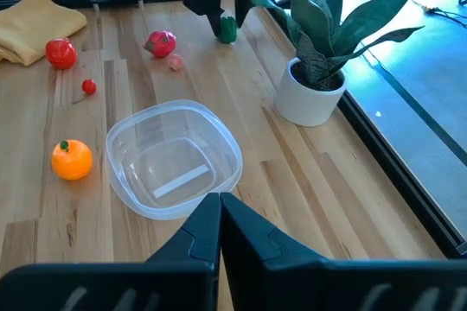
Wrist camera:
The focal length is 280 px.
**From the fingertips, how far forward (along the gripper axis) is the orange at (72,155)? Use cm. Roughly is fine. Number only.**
25

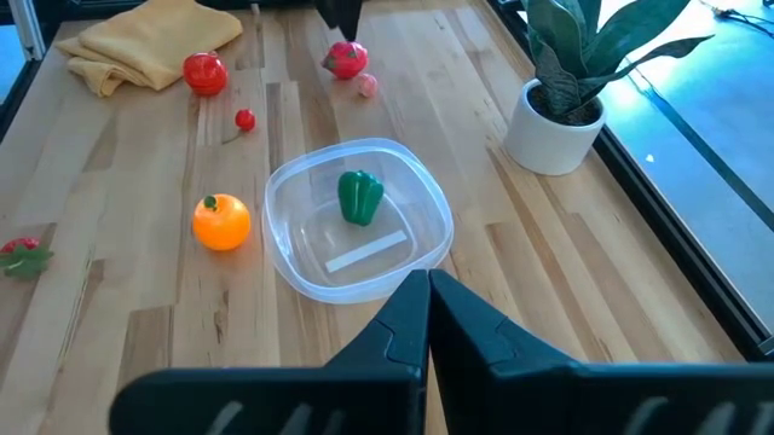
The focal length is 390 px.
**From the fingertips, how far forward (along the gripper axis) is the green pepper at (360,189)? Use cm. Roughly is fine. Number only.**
29

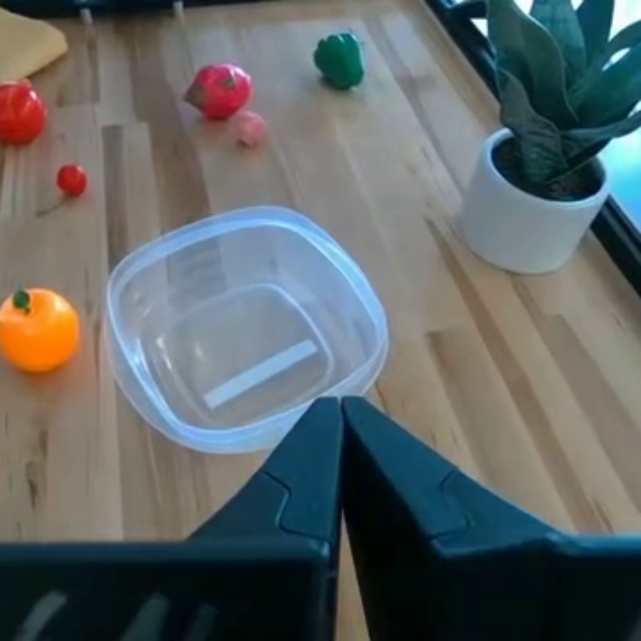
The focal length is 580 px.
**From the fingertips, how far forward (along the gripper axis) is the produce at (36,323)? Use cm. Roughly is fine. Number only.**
25

